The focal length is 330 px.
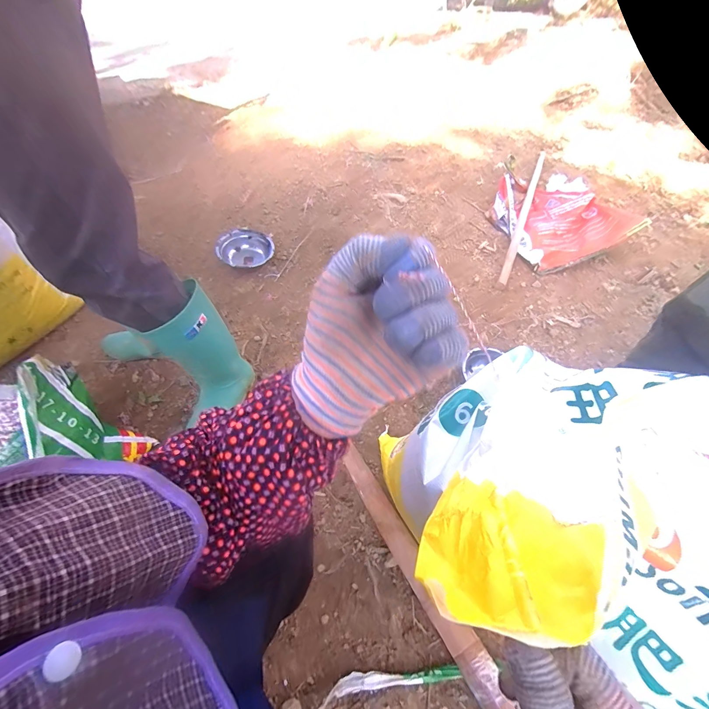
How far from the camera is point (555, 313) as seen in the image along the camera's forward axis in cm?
117.2

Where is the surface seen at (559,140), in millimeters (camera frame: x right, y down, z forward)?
(1285, -1343, 2054)

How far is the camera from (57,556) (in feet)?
0.484

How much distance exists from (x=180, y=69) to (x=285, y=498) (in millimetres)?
2459

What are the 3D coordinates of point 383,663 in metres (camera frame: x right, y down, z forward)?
(0.052, 0.550, 0.583)

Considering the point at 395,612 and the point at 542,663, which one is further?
the point at 395,612

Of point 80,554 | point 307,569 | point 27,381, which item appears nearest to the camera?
point 80,554

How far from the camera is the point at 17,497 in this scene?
6.54 inches

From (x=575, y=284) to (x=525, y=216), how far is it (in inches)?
14.88

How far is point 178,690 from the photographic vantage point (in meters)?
0.175

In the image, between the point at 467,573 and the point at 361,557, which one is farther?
the point at 361,557

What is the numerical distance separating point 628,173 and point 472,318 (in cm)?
179.8

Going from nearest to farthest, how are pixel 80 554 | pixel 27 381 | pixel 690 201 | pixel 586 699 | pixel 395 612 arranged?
pixel 80 554, pixel 586 699, pixel 27 381, pixel 395 612, pixel 690 201

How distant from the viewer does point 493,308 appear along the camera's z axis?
1.155 meters

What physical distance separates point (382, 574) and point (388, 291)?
70.6 centimetres

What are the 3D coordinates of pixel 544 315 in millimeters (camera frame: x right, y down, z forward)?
(674, -137, 1161)

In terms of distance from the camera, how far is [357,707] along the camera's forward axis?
1.807 feet

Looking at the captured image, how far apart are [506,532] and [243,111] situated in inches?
78.70

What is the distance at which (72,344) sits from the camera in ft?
2.907

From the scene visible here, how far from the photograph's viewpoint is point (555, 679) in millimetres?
177

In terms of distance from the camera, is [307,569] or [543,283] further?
[543,283]

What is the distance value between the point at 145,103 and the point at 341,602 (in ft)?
7.158

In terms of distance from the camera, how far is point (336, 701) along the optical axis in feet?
1.805
